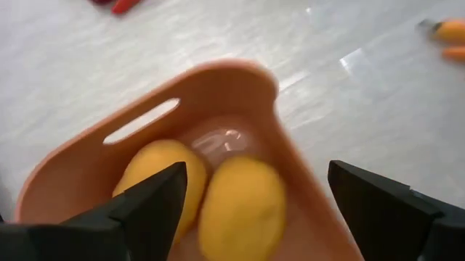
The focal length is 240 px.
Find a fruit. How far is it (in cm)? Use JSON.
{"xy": [243, 213], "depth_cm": 13.3}
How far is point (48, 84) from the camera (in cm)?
19.6
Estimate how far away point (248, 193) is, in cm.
13.4
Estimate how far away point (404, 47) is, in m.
0.201
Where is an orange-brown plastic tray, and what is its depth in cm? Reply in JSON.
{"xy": [225, 90], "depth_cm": 14.0}
